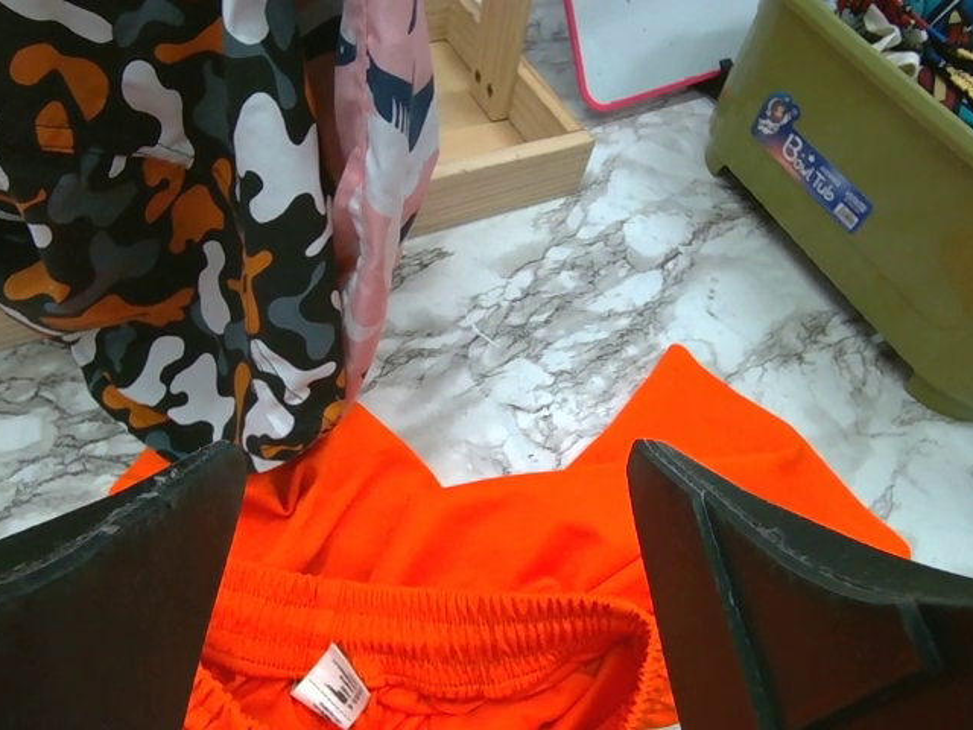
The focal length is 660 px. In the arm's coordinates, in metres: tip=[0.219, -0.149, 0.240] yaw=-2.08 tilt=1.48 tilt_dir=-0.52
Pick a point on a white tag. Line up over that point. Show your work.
White tag: pixel (329, 691)
Going straight down, the gripper lands at: (401, 641)
Gap right in the image ≈ -0.031 m
Gap up in the image ≈ -0.018 m
Image right, in the arm's axes = (cos(yaw), sin(yaw)) = (cos(-2.08), sin(-2.08)) = (-0.487, -0.873)
Image up, in the arm's axes = (-sin(yaw), cos(yaw)) = (0.873, -0.487)
Move = gap right × image right + gap up × image up = -0.031 × (-0.487, -0.873) + (-0.018) × (0.873, -0.487) = (-0.001, 0.036) m
Target = tip + move = (0.219, -0.149) + (-0.001, 0.036) = (0.218, -0.113) m
Distance to move = √((-0.001)² + 0.036²) = 0.036 m
Already lined up (within 0.02 m)? 0.036 ≥ 0.02, so no
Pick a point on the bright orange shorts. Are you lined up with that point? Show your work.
Bright orange shorts: pixel (476, 639)
Going straight down, the gripper lands at: (401, 641)
Gap right in the image ≈ 0.033 m
Gap up in the image ≈ -0.001 m
Image right, in the arm's axes = (cos(yaw), sin(yaw)) = (cos(-2.08), sin(-2.08)) = (-0.487, -0.873)
Image up, in the arm's axes = (-sin(yaw), cos(yaw)) = (0.873, -0.487)
Move = gap right × image right + gap up × image up = 0.033 × (-0.487, -0.873) + (-0.001) × (0.873, -0.487) = (-0.017, -0.028) m
Target = tip + move = (0.219, -0.149) + (-0.017, -0.028) = (0.202, -0.177) m
Distance to move = √((-0.017)² + (-0.028)²) = 0.033 m
Lined up (within 0.02 m)? 0.033 ≥ 0.02, so no
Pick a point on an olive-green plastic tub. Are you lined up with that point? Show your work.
Olive-green plastic tub: pixel (969, 266)
Going straight down, the gripper lands at: (401, 641)
Gap right in the image ≈ 0.334 m
Gap up in the image ≈ 0.210 m
Image right, in the arm's axes = (cos(yaw), sin(yaw)) = (cos(-2.08), sin(-2.08)) = (-0.487, -0.873)
Image up, in the arm's axes = (-sin(yaw), cos(yaw)) = (0.873, -0.487)
Move = gap right × image right + gap up × image up = 0.334 × (-0.487, -0.873) + 0.210 × (0.873, -0.487) = (0.021, -0.394) m
Target = tip + move = (0.219, -0.149) + (0.021, -0.394) = (0.240, -0.543) m
Distance to move = √(0.021² + (-0.394)²) = 0.395 m
Lined up (within 0.02 m)? 0.395 ≥ 0.02, so no
